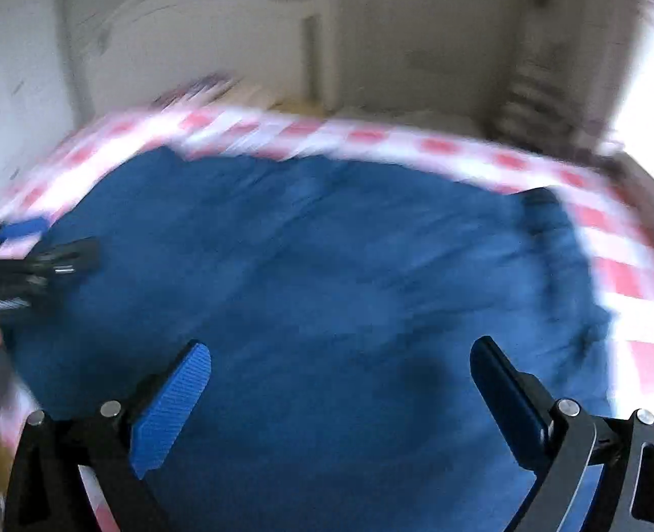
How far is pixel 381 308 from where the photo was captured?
0.586 feet

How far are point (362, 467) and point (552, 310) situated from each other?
5.90 inches

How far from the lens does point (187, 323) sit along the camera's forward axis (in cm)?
17.5

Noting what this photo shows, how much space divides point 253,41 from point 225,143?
0.842 meters

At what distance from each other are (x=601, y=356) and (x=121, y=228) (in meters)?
0.390

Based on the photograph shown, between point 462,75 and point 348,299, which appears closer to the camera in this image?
point 348,299

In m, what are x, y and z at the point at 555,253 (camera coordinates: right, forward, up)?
(0.179, 0.199, 0.008)

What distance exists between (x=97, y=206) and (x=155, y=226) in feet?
0.337

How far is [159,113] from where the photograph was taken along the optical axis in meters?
0.525

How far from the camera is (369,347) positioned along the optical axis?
161mm

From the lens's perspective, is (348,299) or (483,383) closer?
(483,383)

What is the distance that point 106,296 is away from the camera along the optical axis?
0.625 ft

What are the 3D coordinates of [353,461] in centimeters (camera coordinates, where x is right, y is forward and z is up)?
(1.1, 11.8, -8.6)

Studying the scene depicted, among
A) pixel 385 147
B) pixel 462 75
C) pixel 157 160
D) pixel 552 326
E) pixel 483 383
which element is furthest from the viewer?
pixel 462 75

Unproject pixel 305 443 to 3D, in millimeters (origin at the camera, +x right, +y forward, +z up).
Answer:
(-10, 126, -80)

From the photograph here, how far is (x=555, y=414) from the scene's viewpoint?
0.059 meters

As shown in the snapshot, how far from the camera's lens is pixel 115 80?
3.890ft

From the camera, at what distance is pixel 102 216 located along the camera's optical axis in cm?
25.7

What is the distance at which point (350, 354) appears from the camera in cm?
15.9

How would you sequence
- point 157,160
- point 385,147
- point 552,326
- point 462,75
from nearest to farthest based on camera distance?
point 552,326 → point 157,160 → point 385,147 → point 462,75

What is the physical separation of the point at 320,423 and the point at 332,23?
1161 millimetres

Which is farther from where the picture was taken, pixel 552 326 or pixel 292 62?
pixel 292 62

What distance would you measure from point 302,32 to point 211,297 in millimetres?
1126
